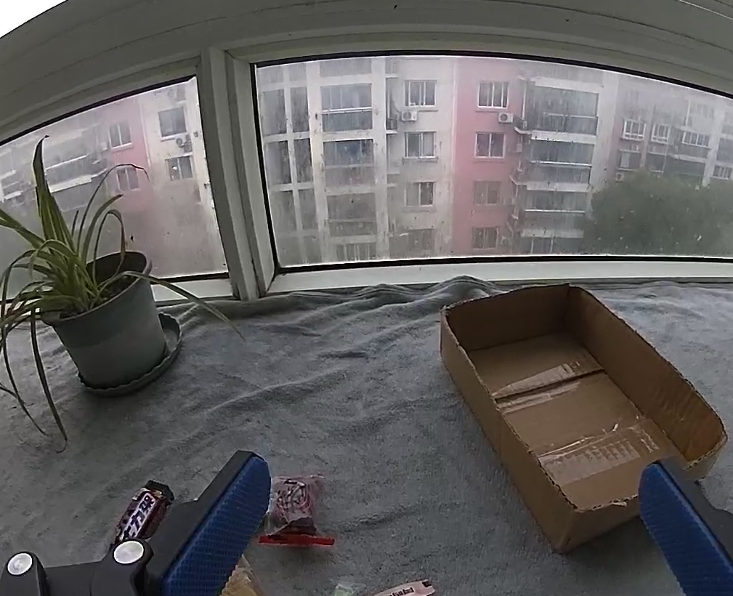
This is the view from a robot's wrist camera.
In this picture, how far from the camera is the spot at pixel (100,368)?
44.3 cm
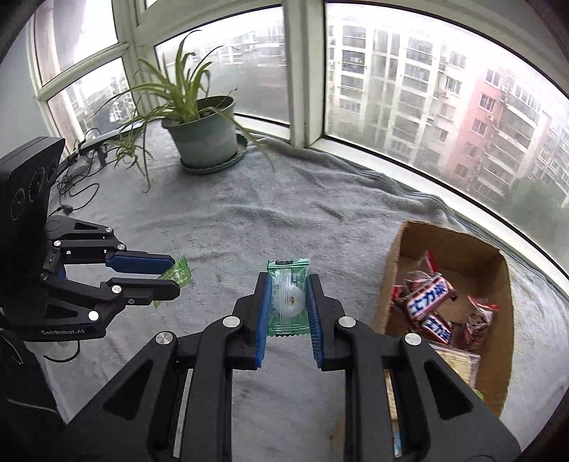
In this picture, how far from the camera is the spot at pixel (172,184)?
39.1 cm
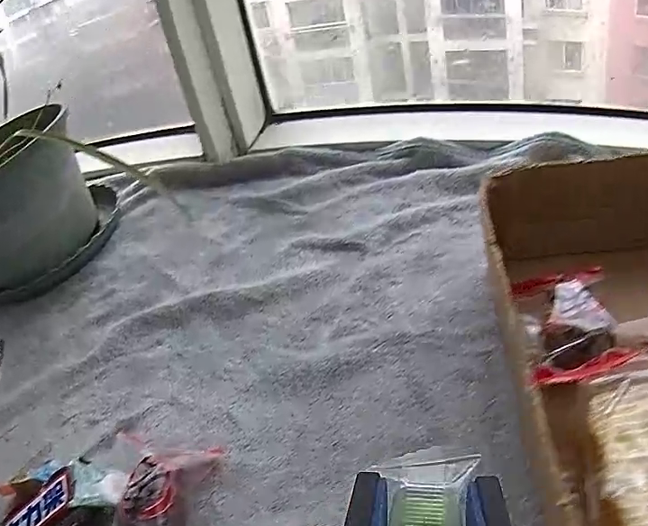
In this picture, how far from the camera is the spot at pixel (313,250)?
37.6 cm
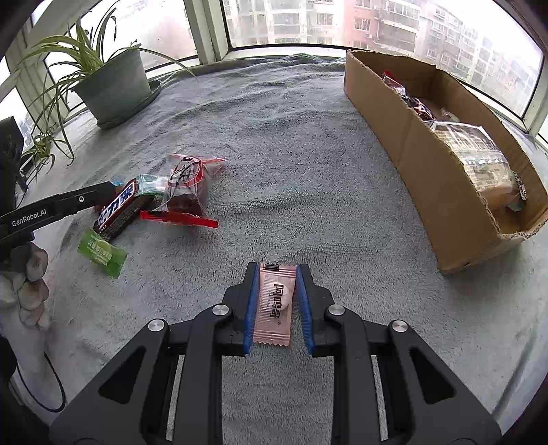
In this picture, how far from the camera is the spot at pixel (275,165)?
17.5 cm
